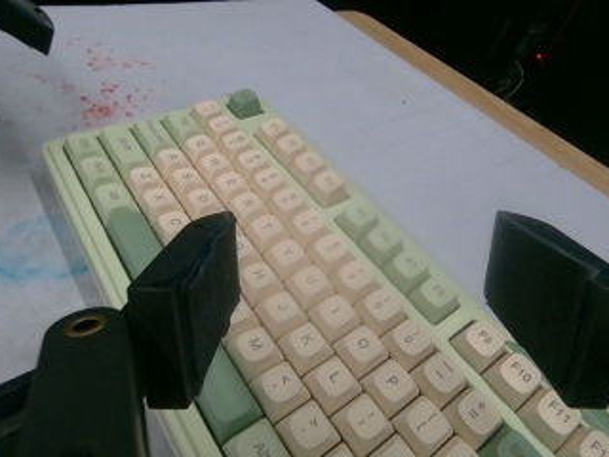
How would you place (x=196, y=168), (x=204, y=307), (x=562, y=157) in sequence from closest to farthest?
1. (x=204, y=307)
2. (x=196, y=168)
3. (x=562, y=157)

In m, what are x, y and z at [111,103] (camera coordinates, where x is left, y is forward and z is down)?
(0.142, 0.314, -0.092)

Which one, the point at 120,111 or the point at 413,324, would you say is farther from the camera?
the point at 120,111

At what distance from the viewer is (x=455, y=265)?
0.842 ft

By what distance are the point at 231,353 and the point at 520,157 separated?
31.8cm

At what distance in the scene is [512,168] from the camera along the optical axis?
0.346 meters

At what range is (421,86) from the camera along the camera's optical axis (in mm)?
431

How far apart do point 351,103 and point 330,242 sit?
215 millimetres

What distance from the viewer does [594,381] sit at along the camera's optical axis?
2.74 inches

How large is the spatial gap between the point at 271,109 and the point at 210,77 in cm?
10.7

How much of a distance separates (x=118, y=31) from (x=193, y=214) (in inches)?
10.98

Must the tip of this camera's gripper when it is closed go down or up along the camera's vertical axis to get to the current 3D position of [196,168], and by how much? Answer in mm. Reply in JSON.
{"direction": "up", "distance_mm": 41}

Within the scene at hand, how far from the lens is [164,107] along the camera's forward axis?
0.322 metres

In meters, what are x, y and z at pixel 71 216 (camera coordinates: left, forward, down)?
(0.115, 0.211, -0.006)

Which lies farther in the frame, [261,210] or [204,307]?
[261,210]

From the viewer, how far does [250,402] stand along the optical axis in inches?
5.99

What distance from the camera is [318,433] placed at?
0.146 m

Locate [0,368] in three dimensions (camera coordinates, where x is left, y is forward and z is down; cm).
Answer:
(12.3, 17.5, 5.7)

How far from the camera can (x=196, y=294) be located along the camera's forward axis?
73mm

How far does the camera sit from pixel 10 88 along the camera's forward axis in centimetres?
30.6

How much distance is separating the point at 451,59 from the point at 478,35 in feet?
0.440

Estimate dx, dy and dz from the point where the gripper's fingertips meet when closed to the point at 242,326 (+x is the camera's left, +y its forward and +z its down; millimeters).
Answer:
(41, 61, 34)

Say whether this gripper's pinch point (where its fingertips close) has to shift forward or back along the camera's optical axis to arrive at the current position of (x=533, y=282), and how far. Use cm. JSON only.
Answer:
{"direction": "back", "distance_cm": 3.0}

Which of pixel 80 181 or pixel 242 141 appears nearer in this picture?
pixel 80 181

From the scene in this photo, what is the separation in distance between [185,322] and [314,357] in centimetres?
10.6

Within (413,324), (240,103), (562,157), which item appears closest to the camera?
(413,324)

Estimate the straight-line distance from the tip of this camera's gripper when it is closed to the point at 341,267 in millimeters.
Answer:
88
